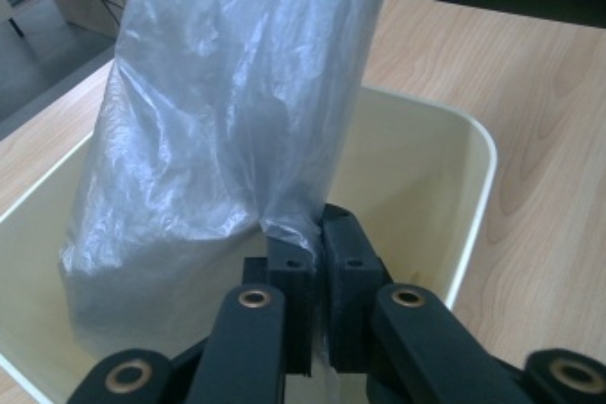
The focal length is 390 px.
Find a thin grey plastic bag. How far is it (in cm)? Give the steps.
Pixel: (218, 152)
Opposite edges: (93, 136), (327, 197)
Size in pixels = sqrt((327 - 93)**2 + (197 - 136)**2) = 242 px
Physical size ~ 6.2 cm
Depth = focal length * physical size / size in pixels = 390 * 6.2 / 242 = 10.0 cm
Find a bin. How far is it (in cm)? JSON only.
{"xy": [424, 161], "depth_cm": 17.1}
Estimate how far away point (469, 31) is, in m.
0.41
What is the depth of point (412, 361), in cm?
5.6
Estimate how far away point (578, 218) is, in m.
0.27
